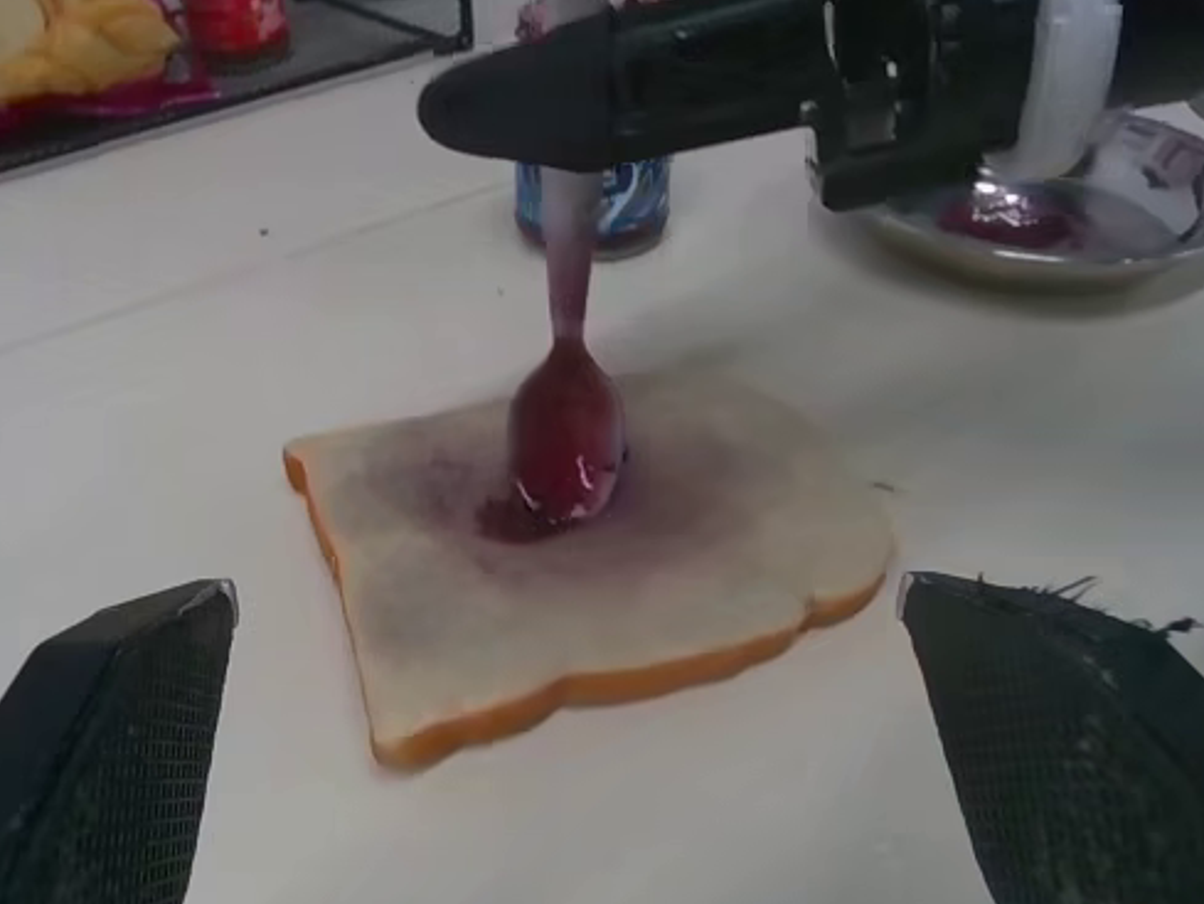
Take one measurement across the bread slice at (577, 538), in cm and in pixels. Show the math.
Physical size ≈ 12.7 cm
Edges: (344, 608), (842, 460)
Apparent size = √((842 - 344)² + (608 - 460)²) = 520 px
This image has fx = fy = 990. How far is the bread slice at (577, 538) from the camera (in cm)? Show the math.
Distance from the camera = focal length × physical size / apparent size = 990 × 12.7 / 520 = 24.2 cm
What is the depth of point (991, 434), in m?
0.268
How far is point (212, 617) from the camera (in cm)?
10.0
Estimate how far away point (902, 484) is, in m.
0.255
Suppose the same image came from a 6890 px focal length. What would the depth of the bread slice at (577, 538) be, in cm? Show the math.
Distance from the camera = focal length × physical size / apparent size = 6890 × 12.7 / 520 = 168.3 cm
